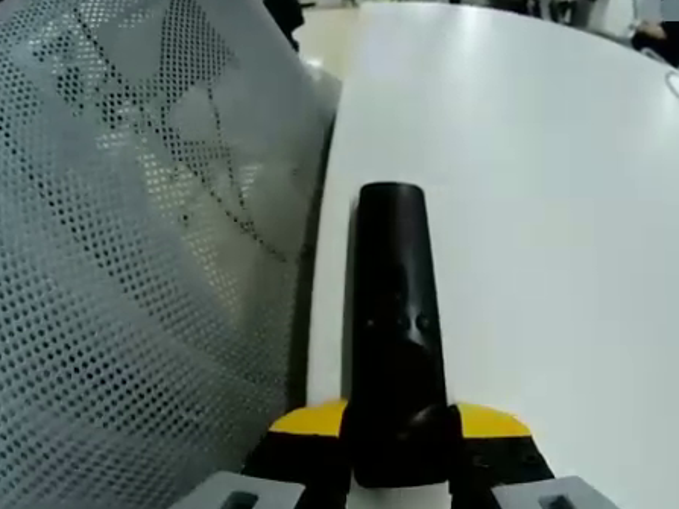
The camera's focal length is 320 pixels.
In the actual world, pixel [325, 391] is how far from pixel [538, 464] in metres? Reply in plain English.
Going straight from pixel [325, 391] to pixel [538, 464] covers 0.091 m.
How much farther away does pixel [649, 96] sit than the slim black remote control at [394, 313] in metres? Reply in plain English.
With the slim black remote control at [394, 313] set to zero depth, pixel [649, 96] sits at 0.147 m.
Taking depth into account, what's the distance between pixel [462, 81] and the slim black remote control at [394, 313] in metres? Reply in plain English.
The distance of pixel [462, 81] from the slim black remote control at [394, 313] is about 0.265 m.
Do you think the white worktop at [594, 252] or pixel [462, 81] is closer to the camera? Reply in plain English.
Out of the white worktop at [594, 252] and pixel [462, 81], closest to the camera is the white worktop at [594, 252].
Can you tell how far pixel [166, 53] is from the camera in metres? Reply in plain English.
The camera is separated from pixel [166, 53] by 0.124 m.
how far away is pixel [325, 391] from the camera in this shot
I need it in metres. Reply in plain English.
Pixel [325, 391] lies at roughly 0.129 m from the camera.
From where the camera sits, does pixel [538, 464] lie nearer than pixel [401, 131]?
Yep.
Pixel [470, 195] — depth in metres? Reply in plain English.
The distance between the lens and pixel [470, 195] is 0.182 m.
